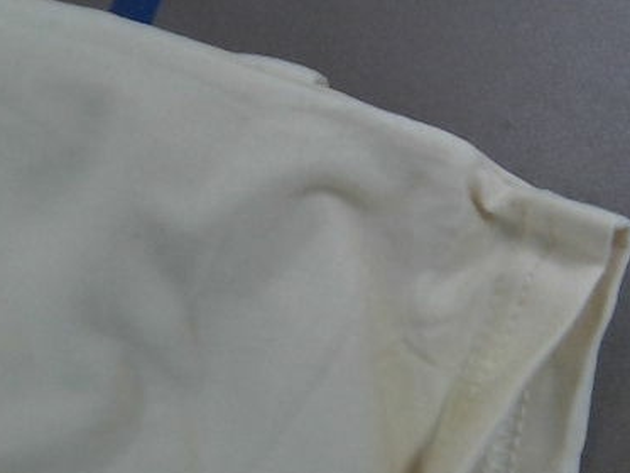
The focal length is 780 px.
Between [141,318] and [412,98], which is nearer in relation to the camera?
[141,318]

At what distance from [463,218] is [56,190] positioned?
0.266ft

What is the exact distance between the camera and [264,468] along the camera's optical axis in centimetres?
15.7

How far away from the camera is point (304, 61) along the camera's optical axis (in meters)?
0.18

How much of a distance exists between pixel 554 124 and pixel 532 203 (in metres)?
0.03

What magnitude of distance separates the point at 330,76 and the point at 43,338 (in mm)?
83

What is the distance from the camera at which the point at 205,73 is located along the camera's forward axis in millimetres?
152

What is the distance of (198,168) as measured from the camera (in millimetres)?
151

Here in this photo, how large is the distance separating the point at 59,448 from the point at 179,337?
30 millimetres

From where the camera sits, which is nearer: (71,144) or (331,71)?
(71,144)

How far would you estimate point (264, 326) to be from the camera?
15.6 cm

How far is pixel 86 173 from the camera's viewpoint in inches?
5.90

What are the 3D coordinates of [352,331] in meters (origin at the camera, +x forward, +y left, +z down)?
(0.158, -0.008, 0.019)

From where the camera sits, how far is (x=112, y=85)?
0.15 meters

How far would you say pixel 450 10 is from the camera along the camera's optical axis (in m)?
0.18

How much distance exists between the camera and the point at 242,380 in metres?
0.16

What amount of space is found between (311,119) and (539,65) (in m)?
0.06

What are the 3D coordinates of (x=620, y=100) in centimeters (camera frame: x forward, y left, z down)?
(18.1, -7.3, -3.3)

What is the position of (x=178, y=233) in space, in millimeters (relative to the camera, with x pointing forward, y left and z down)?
(152, 26, 0)

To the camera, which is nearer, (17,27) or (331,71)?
(17,27)

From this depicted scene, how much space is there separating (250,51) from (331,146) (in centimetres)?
4.0
